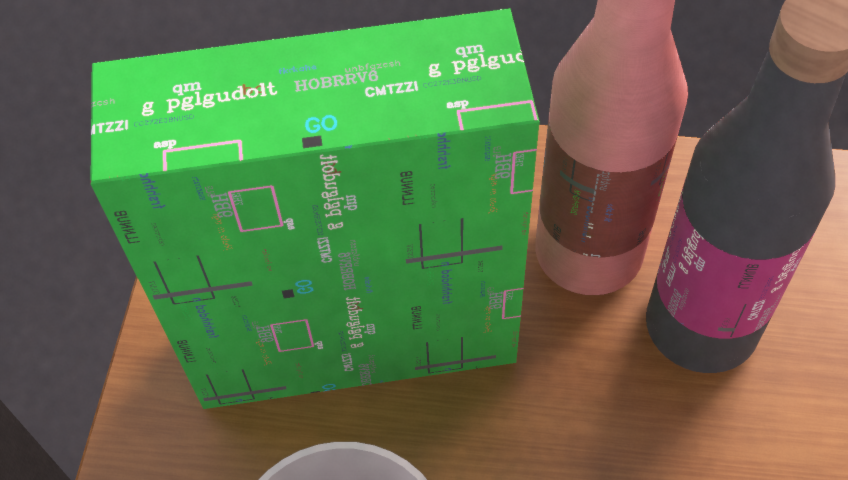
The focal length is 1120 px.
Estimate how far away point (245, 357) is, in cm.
52.9
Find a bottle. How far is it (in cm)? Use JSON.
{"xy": [753, 197], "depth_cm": 44.9}
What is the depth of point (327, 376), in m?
0.560
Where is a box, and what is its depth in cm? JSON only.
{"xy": [325, 202], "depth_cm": 42.9}
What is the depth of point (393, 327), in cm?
52.6
